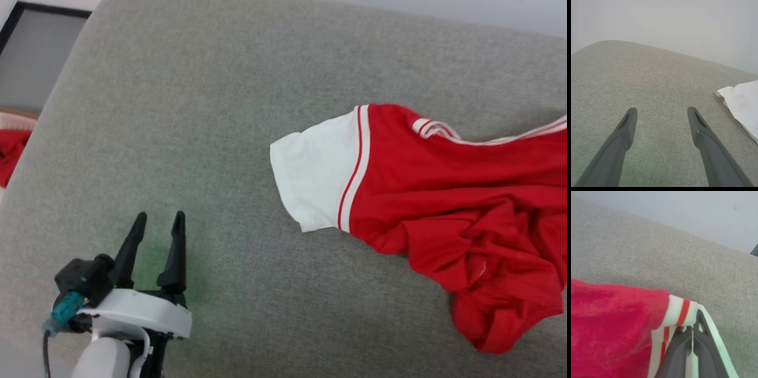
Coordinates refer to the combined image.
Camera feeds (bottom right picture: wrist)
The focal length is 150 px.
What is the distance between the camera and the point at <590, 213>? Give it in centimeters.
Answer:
Depth: 23.5 cm.
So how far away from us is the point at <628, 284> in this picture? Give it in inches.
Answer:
6.8 in or so.
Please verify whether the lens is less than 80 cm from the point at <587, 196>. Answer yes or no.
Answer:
yes
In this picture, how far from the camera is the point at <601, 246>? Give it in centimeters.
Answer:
19.8 cm, roughly.
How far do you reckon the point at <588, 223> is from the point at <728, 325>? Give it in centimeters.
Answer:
Estimated: 22.7 cm.
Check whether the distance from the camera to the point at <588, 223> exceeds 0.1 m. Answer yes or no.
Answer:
yes
